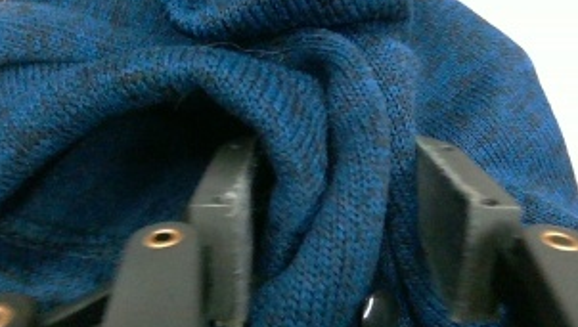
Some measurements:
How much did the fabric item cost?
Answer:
Can't tell from the photo.
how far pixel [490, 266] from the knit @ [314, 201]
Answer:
1.3 inches
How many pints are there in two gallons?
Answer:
There are 16 pints in two gallons.
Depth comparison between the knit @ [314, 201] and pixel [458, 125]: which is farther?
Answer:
Pixel [458, 125]
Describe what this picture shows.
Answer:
A crumpled blue knitted fabric lies on a white surface, with the dark fingers of a gripper reaching into it from below.
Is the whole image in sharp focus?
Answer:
No, the gripper parts near the bottom look blurry.
